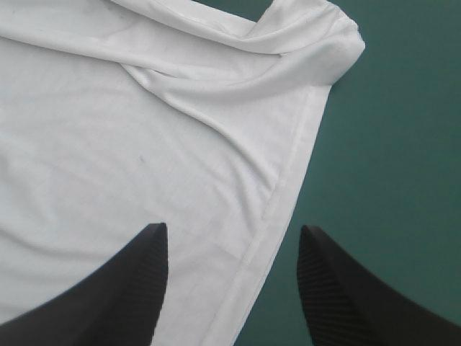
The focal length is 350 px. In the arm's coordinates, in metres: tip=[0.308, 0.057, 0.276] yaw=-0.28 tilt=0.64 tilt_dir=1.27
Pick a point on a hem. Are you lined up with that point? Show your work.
Hem: at (277, 202)
Going straight down, the gripper lands at: (226, 254)
Error right in the image ~ 0.046 m
Error up in the image ~ 0.046 m
Image right, in the arm's axes = (cos(yaw), sin(yaw)) = (cos(-0.28), sin(-0.28)) = (0.961, -0.276)
Image up, in the arm's axes = (-sin(yaw), cos(yaw)) = (0.276, 0.961)
Move = error right * image right + error up * image up = 0.046 * (0.961, -0.276) + 0.046 * (0.276, 0.961) = (0.057, 0.032) m
Target = tip + move = (0.308, 0.057) + (0.057, 0.032) = (0.365, 0.089) m
Length of the move = sqrt(0.057**2 + 0.032**2) = 0.065 m
Lined up (within 0.02 m)? 0.065 >= 0.02, so no
